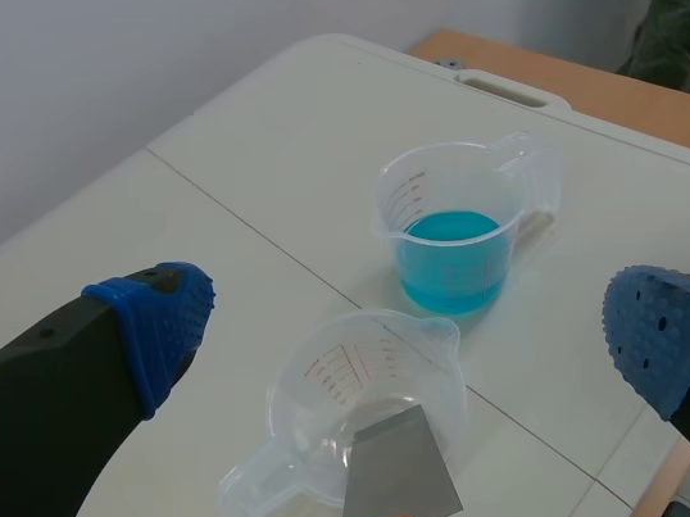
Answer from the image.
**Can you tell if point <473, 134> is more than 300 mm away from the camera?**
yes

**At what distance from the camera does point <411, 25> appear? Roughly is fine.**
945 mm

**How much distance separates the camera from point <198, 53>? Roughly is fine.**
700 mm

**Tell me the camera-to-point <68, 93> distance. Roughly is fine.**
615 mm

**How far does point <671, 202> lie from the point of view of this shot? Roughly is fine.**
367 mm

